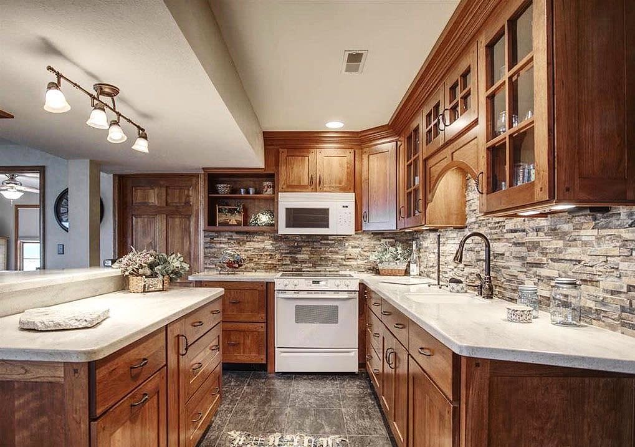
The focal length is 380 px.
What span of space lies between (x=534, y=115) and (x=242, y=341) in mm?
3147

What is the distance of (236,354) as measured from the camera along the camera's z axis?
143 inches

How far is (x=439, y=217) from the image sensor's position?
274 cm

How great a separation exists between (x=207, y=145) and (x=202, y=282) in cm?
135

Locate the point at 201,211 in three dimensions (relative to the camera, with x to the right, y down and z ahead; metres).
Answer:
(-1.34, -0.14, 4.40)

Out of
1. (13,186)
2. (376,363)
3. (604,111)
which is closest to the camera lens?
(604,111)

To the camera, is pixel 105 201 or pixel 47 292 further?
pixel 105 201

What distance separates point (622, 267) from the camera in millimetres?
1309

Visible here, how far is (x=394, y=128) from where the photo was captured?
12.0 ft

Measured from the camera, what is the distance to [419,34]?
2.06 metres

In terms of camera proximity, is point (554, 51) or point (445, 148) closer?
point (554, 51)

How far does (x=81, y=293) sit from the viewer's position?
2125 millimetres

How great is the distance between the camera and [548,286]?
173 centimetres

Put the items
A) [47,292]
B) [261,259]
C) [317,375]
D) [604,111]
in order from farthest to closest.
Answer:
[261,259]
[317,375]
[47,292]
[604,111]

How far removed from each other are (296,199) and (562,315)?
279 centimetres

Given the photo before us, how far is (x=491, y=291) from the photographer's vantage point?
2189 mm

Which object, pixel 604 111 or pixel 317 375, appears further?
pixel 317 375

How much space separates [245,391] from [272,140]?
2444 millimetres

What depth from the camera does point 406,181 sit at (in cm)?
342

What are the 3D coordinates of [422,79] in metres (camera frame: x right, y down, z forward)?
(0.71, -0.97, 2.56)

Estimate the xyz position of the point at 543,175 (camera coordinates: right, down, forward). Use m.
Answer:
(0.73, -0.16, 1.23)

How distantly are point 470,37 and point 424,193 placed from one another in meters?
1.17

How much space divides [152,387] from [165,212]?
3148 mm
